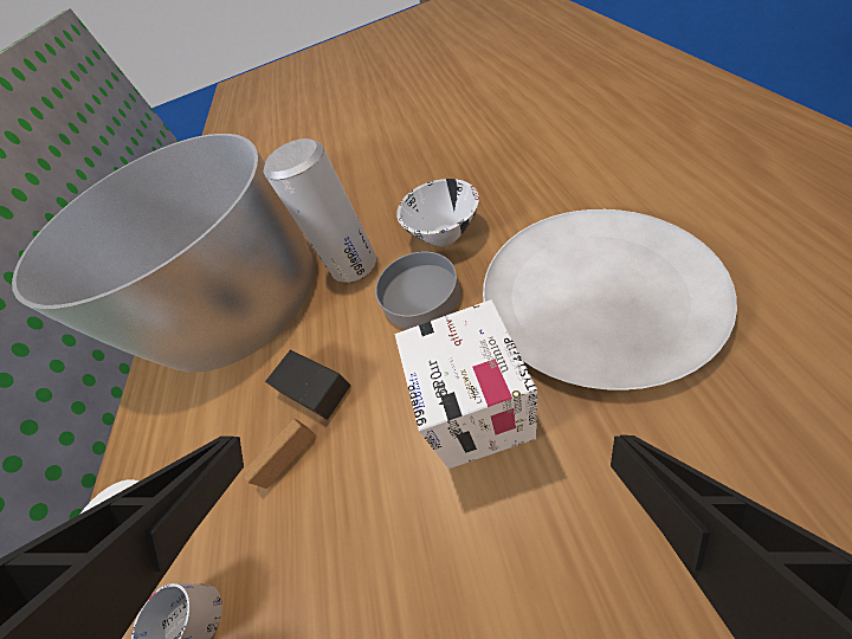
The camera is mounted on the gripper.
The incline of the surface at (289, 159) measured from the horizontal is 0°.
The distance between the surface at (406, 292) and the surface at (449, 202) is 11.6 cm.
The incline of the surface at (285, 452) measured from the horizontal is 89°.
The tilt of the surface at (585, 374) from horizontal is 20°.
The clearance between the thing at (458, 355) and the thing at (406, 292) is 5.7 cm.
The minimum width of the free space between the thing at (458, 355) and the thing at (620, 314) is 0.8 cm.
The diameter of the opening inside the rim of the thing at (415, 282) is 7.5 cm.
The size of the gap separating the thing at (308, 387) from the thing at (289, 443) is 1.2 cm.
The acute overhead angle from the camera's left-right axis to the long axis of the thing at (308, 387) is 30°.
